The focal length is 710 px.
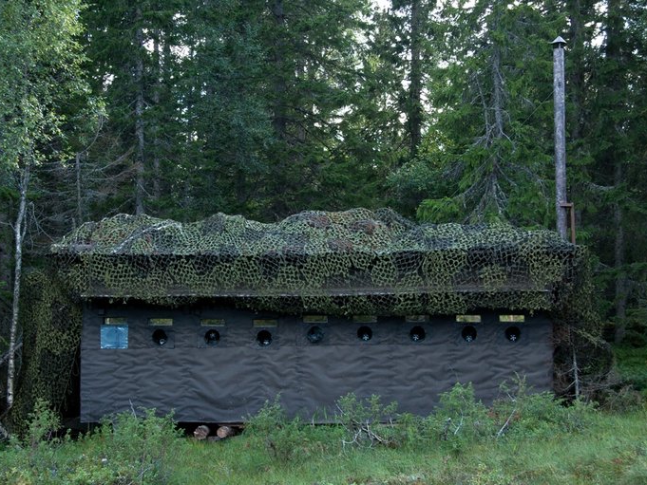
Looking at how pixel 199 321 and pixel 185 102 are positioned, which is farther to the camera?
pixel 185 102

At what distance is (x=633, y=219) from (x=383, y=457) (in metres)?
14.6

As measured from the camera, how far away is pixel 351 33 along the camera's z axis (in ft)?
99.2

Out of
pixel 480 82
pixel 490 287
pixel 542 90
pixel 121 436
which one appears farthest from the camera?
pixel 542 90

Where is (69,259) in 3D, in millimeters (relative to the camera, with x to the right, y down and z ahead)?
(-3871, 261, 10826)

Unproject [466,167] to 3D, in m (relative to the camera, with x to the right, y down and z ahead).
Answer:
(3.40, -1.78, 16.89)

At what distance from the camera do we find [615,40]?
20354mm

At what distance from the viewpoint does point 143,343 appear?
442 inches

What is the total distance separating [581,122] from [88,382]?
1647 centimetres

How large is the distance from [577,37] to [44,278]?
16198 mm

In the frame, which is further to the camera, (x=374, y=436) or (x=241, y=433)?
(x=241, y=433)

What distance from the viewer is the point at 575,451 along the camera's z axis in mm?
7739

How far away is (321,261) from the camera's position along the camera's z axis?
35.4 feet

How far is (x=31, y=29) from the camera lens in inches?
521

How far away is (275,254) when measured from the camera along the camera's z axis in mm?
10752

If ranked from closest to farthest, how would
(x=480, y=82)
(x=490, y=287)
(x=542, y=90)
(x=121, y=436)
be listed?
(x=121, y=436)
(x=490, y=287)
(x=480, y=82)
(x=542, y=90)

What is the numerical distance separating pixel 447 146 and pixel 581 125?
4.43m

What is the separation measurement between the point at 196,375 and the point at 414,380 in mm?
3426

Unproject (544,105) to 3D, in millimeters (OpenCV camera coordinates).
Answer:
(5375, -3322, 17329)

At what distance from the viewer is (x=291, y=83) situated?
77.6ft

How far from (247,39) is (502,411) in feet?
49.8

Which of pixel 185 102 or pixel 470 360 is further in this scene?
pixel 185 102

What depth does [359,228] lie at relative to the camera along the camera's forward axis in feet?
37.4
